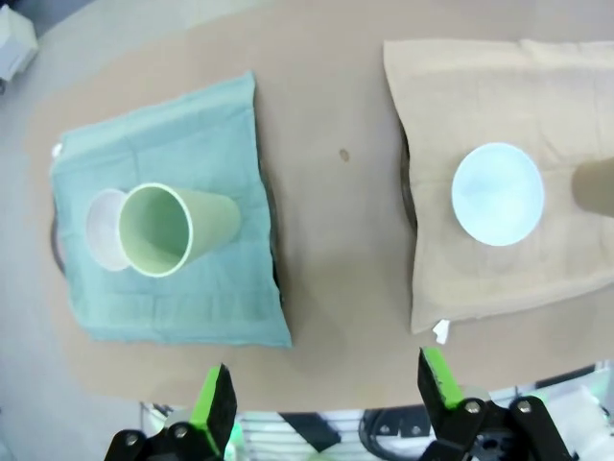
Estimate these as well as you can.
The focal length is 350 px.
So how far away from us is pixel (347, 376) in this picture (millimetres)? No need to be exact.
462

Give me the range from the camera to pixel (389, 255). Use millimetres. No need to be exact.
435

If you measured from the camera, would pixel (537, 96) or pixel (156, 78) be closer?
pixel (537, 96)

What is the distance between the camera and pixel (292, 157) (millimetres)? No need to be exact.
429

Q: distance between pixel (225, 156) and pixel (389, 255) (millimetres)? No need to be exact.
240

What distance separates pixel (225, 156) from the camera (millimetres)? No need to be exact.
415

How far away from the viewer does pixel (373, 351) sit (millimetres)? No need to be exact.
455

